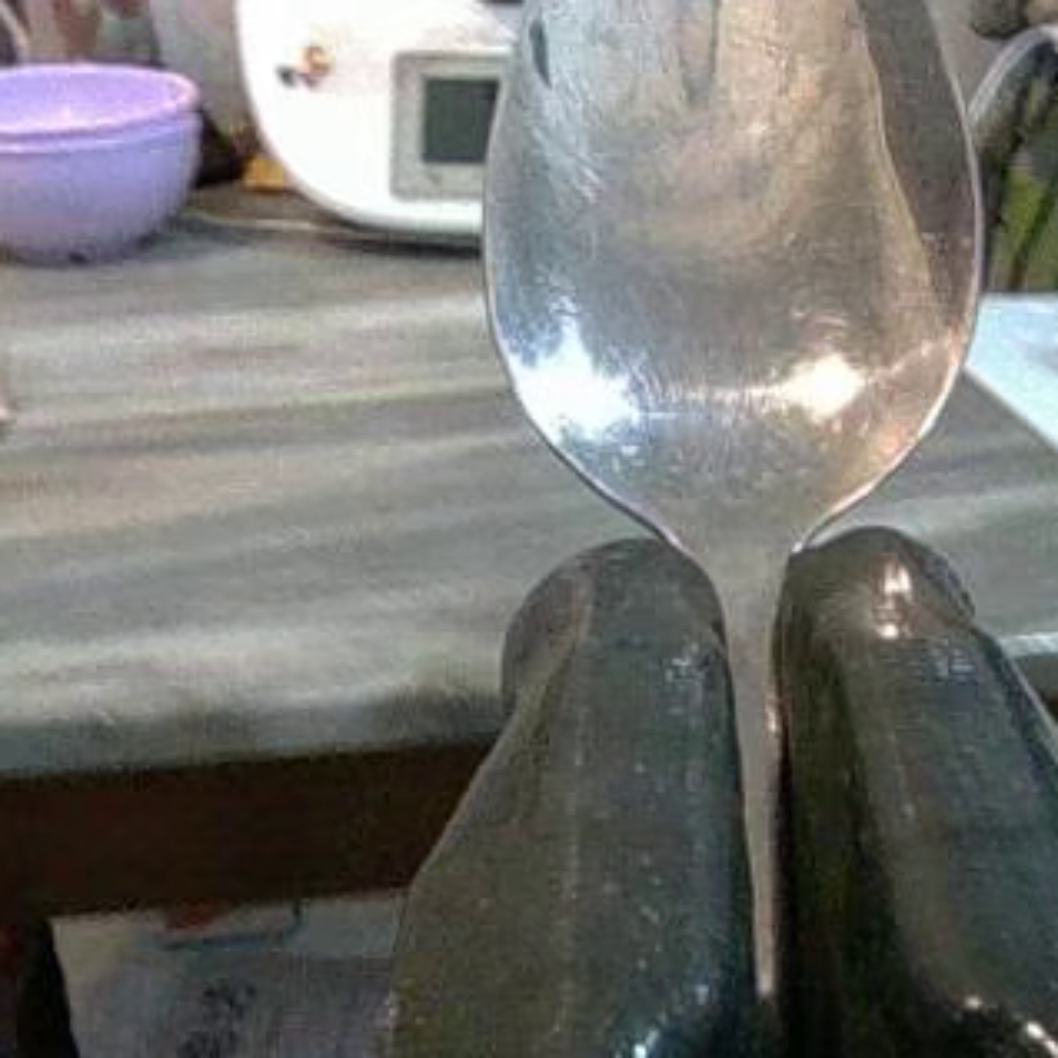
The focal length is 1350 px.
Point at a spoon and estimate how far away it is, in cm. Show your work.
Position in the image: (733, 164)
Opposite edges: (510, 384), (953, 384)
Apparent size = 953 − 510 = 443 px
Physical size ≈ 3.9 cm
Depth = focal length × physical size ÷ apparent size = 1350 × 3.9 ÷ 443 = 11.9 cm
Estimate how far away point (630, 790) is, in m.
0.07
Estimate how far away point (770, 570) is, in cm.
10.6
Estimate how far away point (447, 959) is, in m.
0.06
